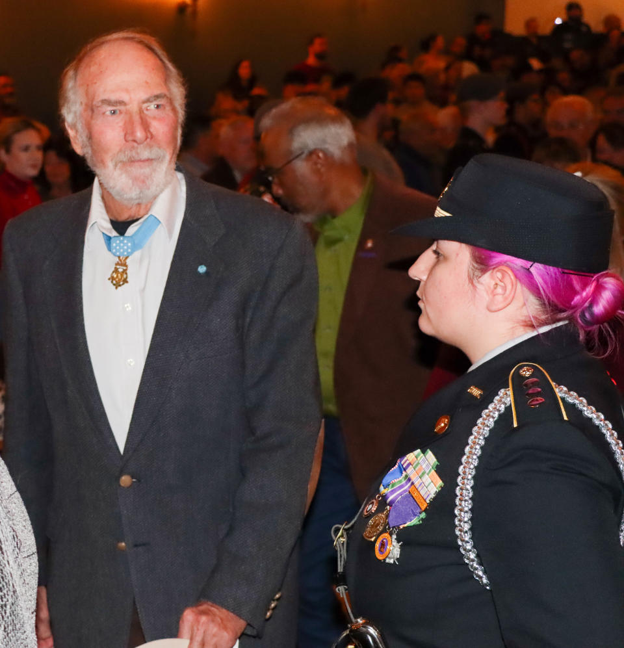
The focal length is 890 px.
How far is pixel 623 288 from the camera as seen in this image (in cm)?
144

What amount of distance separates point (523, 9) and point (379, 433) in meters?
14.4

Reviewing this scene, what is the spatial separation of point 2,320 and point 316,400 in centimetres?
75

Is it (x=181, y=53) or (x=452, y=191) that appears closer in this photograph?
(x=452, y=191)

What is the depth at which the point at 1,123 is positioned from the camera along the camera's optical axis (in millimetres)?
6203

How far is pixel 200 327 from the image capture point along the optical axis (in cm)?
185

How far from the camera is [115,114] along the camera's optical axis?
6.42 feet

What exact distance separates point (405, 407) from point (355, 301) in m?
0.38

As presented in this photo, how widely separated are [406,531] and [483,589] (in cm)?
16

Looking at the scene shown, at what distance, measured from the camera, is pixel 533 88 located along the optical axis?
7.98m

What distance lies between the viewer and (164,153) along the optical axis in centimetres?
195

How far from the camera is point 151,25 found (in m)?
11.4

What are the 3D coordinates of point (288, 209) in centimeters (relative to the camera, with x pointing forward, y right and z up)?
(325, -8, 42)

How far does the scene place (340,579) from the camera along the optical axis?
5.23ft

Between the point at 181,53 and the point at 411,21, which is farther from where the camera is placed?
the point at 411,21

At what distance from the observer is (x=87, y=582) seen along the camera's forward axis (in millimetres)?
1923

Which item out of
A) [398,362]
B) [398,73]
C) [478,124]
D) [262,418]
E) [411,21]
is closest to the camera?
[262,418]

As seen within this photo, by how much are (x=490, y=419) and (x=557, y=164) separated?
2.68 m

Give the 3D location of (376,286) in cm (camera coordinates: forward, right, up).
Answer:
(290, 21, 12)

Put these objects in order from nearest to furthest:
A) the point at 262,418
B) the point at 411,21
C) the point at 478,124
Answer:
the point at 262,418
the point at 478,124
the point at 411,21

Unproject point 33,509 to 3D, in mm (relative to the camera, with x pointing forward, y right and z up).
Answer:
(2016, -627, -417)

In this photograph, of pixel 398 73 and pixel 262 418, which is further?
pixel 398 73

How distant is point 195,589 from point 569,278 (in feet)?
3.40
